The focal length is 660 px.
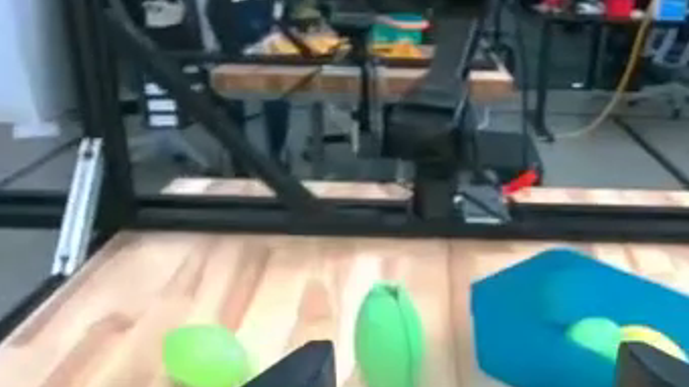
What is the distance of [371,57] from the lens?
1796 millimetres

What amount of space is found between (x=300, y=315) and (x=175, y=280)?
148 millimetres

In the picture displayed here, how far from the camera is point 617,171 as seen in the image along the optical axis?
11.984 ft

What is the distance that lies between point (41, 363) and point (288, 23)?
1.933 metres

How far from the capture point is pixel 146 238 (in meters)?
0.771

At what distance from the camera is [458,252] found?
2.347 feet

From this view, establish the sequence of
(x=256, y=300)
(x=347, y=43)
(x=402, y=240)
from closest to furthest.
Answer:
(x=256, y=300) → (x=402, y=240) → (x=347, y=43)

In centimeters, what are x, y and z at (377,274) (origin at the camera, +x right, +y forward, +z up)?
(3.5, 67.1, -8.3)

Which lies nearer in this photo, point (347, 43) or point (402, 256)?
point (402, 256)

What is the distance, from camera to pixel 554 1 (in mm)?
4036

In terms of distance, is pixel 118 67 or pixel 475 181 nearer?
pixel 118 67

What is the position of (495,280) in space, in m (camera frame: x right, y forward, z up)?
(0.119, 0.508, -0.069)

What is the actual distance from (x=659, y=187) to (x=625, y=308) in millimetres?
3222

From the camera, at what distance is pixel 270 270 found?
2.241 feet

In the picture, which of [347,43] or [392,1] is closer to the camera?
[392,1]

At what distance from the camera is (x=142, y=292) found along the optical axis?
647mm

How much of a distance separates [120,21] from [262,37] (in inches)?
59.35

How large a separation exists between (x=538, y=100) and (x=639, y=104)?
85.2cm

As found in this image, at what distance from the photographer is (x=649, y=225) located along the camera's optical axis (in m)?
0.736

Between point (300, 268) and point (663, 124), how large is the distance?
15.517 ft

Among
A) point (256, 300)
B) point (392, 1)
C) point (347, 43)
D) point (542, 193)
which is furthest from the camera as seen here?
point (347, 43)

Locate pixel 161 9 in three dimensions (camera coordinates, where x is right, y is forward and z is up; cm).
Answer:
(-53.7, 211.4, 54.4)

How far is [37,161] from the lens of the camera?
3.859m
